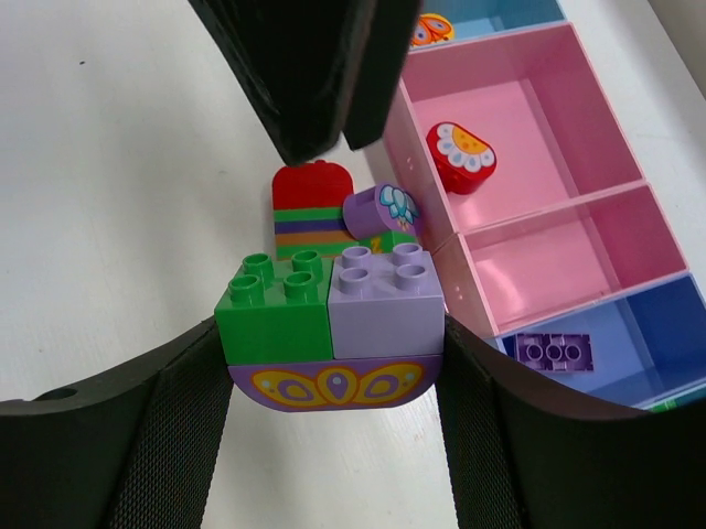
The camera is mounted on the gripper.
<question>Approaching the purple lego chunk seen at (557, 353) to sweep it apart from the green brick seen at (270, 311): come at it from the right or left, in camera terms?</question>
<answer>left</answer>
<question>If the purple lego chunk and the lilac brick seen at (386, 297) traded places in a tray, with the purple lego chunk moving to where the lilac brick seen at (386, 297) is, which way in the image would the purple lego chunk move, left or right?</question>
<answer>left</answer>
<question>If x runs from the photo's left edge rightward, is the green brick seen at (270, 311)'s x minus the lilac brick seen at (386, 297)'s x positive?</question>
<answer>no</answer>
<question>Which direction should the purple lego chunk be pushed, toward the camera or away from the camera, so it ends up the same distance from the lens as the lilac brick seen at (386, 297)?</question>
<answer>toward the camera</answer>
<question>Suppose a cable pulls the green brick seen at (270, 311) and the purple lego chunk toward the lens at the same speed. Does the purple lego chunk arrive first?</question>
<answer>no</answer>
